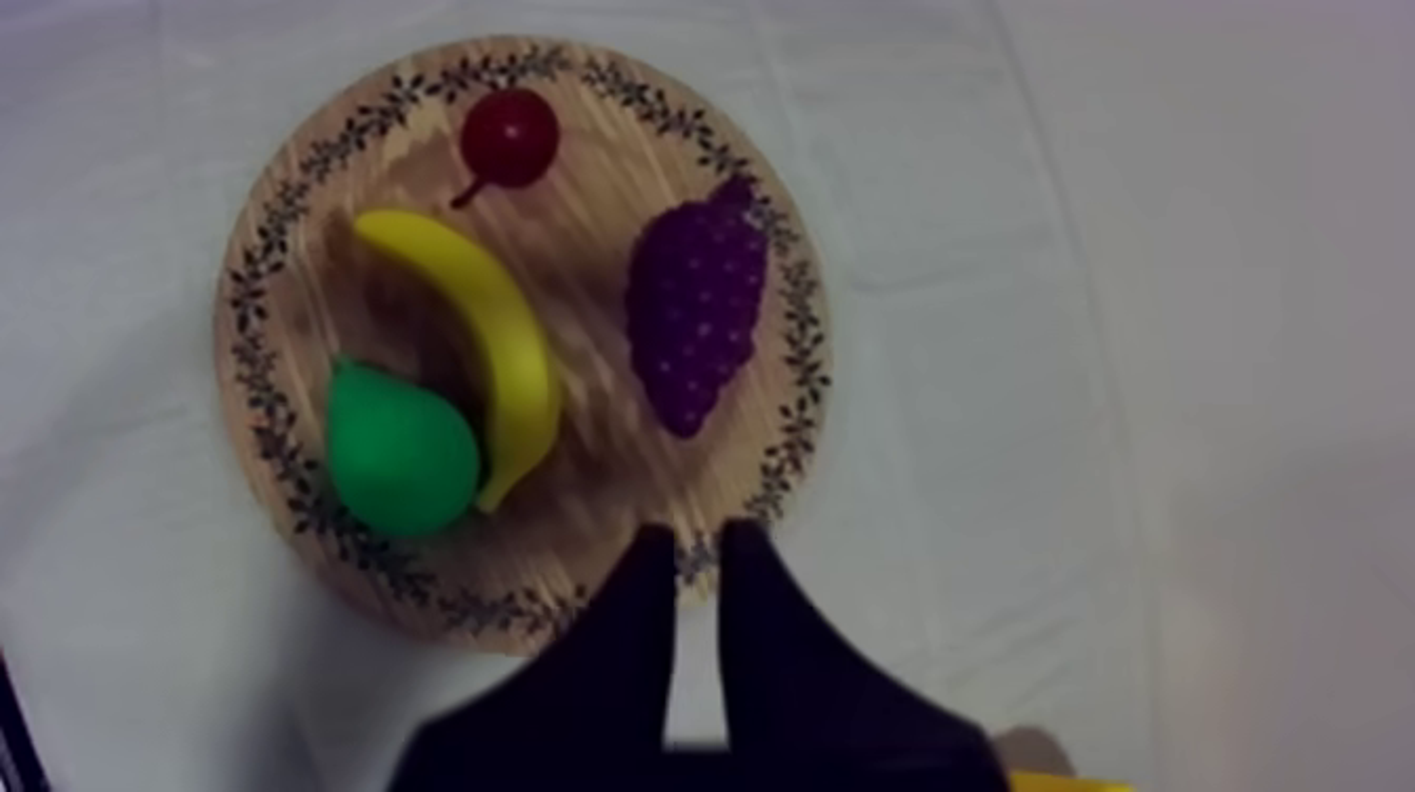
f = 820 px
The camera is 384 mm above the table.
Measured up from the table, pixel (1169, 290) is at 59 mm.
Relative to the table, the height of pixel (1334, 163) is 196 mm.
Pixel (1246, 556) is 83 mm above the table.
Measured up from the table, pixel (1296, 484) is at 127 mm.
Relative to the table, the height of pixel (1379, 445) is 188 mm.
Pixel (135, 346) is 0 mm above the table.
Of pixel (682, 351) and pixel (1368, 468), pixel (1368, 468) is higher.
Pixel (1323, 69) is 208 mm above the table.
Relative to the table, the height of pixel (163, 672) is 0 mm.
